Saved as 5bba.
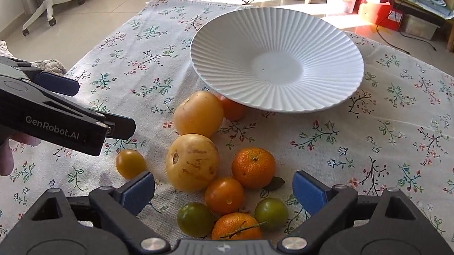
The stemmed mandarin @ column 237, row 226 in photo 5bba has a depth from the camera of 16 centimeters.
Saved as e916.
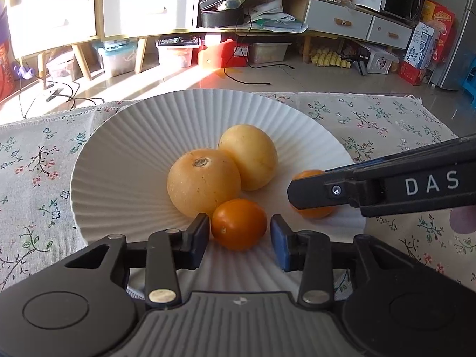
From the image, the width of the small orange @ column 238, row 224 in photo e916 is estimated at 3 centimeters.
